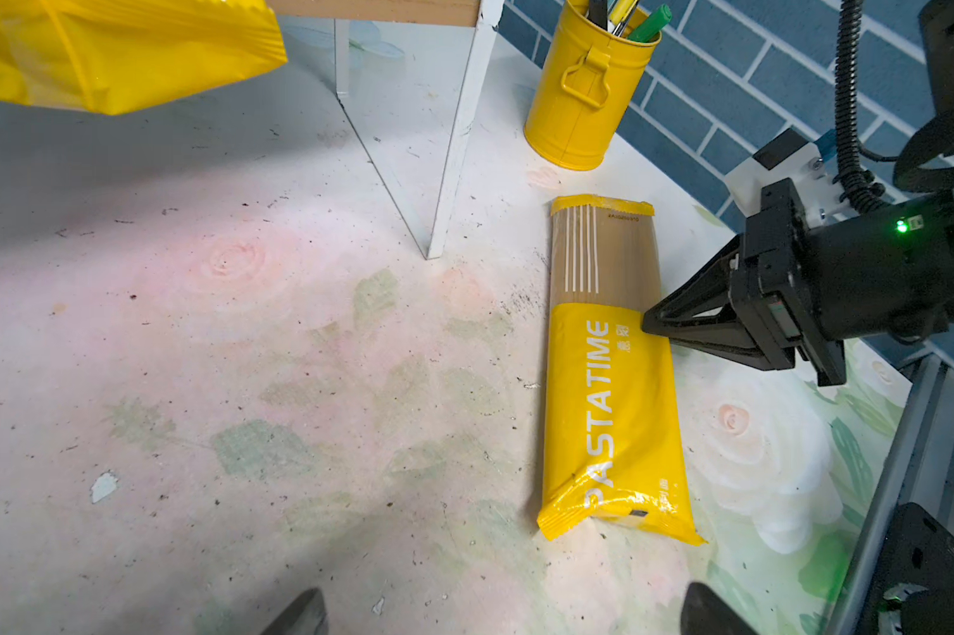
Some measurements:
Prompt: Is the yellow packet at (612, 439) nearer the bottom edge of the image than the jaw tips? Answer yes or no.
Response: No

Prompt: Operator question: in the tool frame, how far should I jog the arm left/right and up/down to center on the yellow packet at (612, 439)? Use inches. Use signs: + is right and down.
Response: [2.6, 2.4]

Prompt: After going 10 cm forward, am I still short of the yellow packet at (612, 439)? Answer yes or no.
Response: Yes

